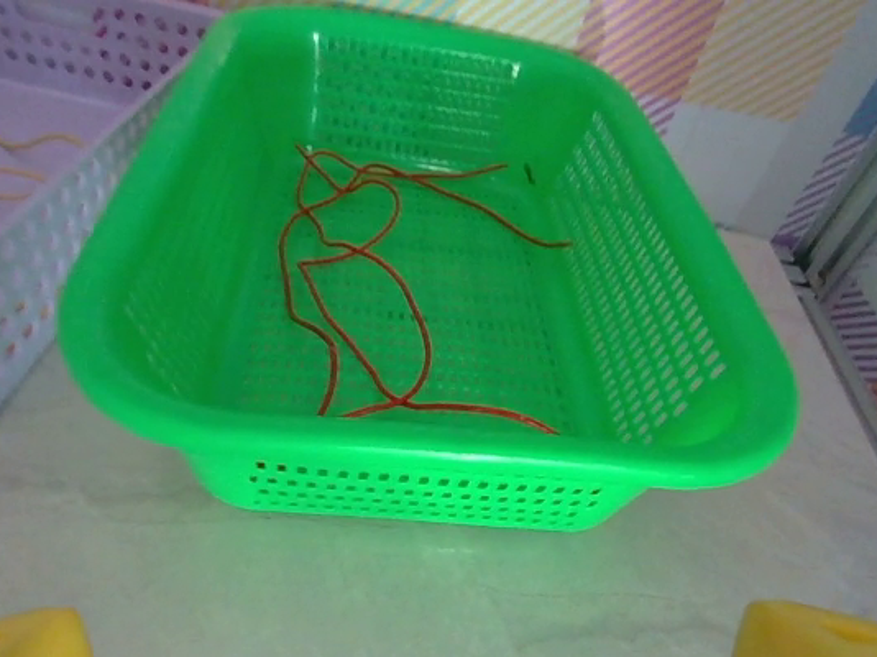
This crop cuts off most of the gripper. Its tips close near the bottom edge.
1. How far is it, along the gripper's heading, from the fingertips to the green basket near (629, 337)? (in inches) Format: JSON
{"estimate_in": 9}
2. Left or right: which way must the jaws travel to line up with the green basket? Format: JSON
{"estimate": "right"}
